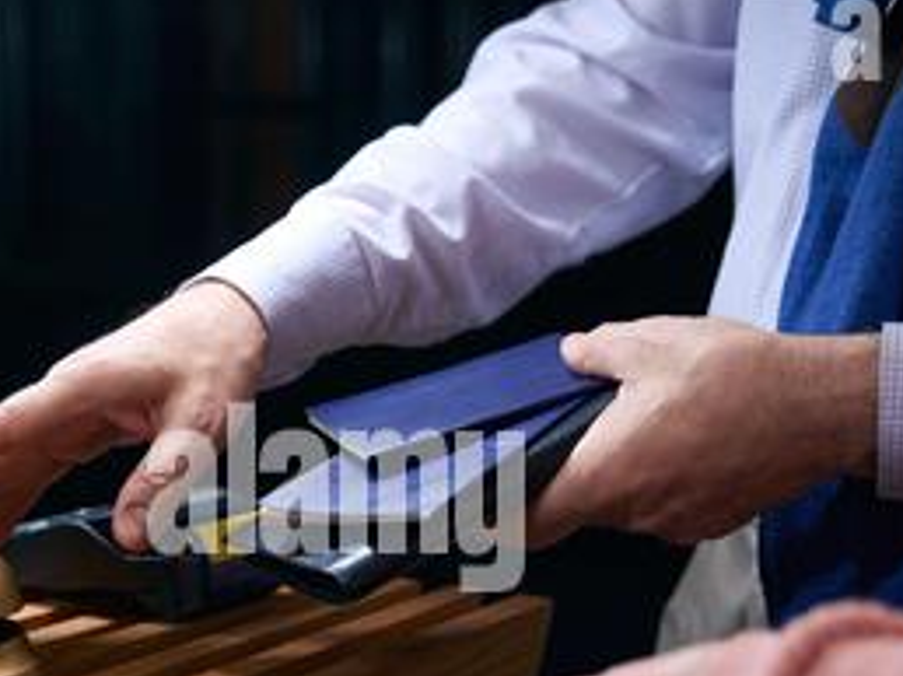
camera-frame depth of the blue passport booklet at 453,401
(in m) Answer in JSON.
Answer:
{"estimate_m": 0.924}
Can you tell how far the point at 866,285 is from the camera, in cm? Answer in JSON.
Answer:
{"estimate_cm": 91.6}
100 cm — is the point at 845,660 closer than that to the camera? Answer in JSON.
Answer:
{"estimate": true}
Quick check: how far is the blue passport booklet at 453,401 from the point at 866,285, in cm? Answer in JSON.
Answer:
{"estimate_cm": 16.6}
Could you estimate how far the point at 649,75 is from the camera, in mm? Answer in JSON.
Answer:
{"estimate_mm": 1145}
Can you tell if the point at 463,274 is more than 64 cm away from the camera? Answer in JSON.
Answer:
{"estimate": true}
